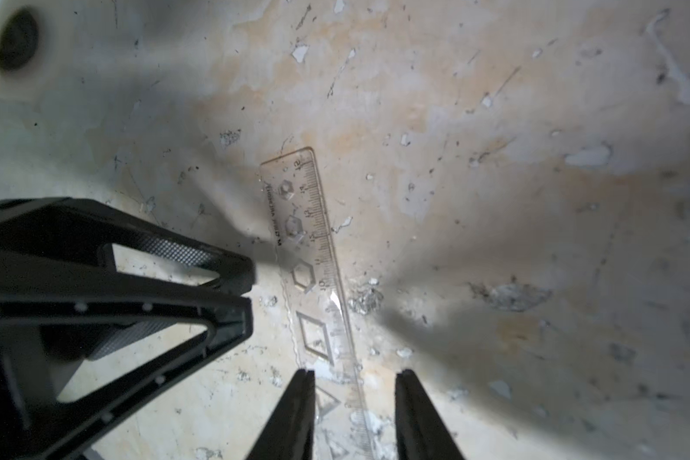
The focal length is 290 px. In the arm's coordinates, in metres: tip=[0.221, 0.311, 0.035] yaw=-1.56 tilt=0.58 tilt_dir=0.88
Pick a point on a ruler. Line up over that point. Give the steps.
Ruler: at (312, 288)
Spot straight below the gripper: (382, 344)
Gap right in the image ≈ -0.034 m
Gap up in the image ≈ 0.017 m
Image right, in the arm's axes = (cos(yaw), sin(yaw)) = (cos(-1.56), sin(-1.56)) = (0.011, -1.000)
Image up, in the arm's axes = (-sin(yaw), cos(yaw)) = (1.000, 0.011)
Move = gap right × image right + gap up × image up = -0.034 × (0.011, -1.000) + 0.017 × (1.000, 0.011) = (0.017, 0.034) m
New position = tip + move = (0.221, 0.311) + (0.017, 0.034) = (0.238, 0.345) m
Distance to move = √(0.017² + 0.034²) = 0.038 m
Lined up to begin with (within 0.02 m)? 0.038 ≥ 0.02, so no
